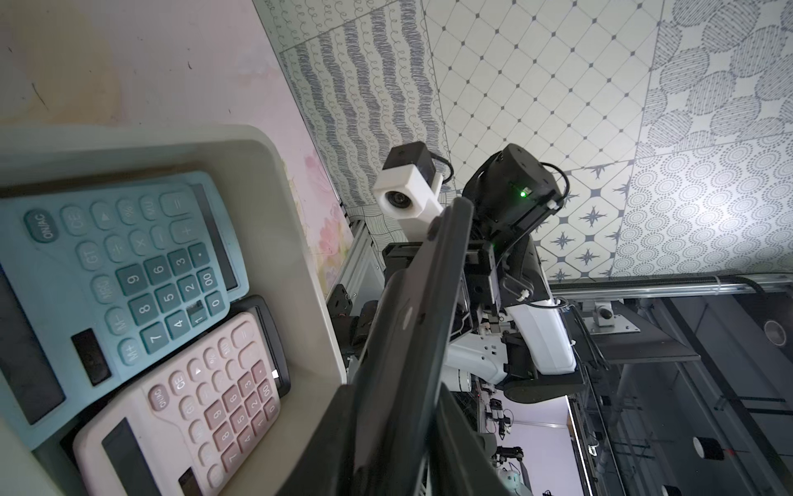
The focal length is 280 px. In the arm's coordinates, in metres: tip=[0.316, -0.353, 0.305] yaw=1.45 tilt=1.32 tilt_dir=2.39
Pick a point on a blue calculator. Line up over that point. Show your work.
Blue calculator: pixel (129, 275)
Going straight down, the gripper lands at: (83, 390)
Gap right in the image ≈ -0.001 m
Gap up in the image ≈ 0.067 m
Image right, in the arm's axes = (cos(yaw), sin(yaw)) = (cos(1.45), sin(1.45)) = (0.121, 0.993)
Image up, in the arm's axes = (-sin(yaw), cos(yaw)) = (-0.993, 0.121)
Move = gap right × image right + gap up × image up = -0.001 × (0.121, 0.993) + 0.067 × (-0.993, 0.121) = (-0.067, 0.007) m
Target = tip + move = (0.316, -0.353) + (-0.067, 0.007) = (0.249, -0.346) m
Distance to move = √((-0.067)² + 0.007²) = 0.067 m
Already lined up (within 0.02 m)? 0.067 ≥ 0.02, so no
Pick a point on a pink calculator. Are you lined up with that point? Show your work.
Pink calculator: pixel (205, 404)
Going straight down, the gripper lands at: (83, 390)
Gap right in the image ≈ 0.082 m
Gap up in the image ≈ -0.012 m
Image right, in the arm's axes = (cos(yaw), sin(yaw)) = (cos(1.45), sin(1.45)) = (0.121, 0.993)
Image up, in the arm's axes = (-sin(yaw), cos(yaw)) = (-0.993, 0.121)
Move = gap right × image right + gap up × image up = 0.082 × (0.121, 0.993) + (-0.012) × (-0.993, 0.121) = (0.022, 0.080) m
Target = tip + move = (0.316, -0.353) + (0.022, 0.080) = (0.338, -0.273) m
Distance to move = √(0.022² + 0.080²) = 0.083 m
Lined up (within 0.02 m)? 0.083 ≥ 0.02, so no
